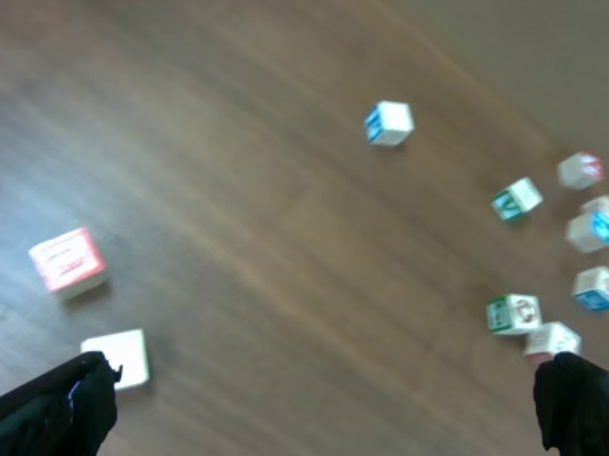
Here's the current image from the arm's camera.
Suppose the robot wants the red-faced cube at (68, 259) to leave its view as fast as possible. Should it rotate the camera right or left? Right.
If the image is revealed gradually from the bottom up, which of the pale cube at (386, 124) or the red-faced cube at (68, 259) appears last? The pale cube.
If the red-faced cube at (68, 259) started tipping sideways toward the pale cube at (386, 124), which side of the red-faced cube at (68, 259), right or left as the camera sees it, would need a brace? Right.
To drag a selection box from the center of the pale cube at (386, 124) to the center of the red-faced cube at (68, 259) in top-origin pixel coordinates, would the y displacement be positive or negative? Positive.
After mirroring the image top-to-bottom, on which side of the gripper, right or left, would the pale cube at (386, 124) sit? Right.
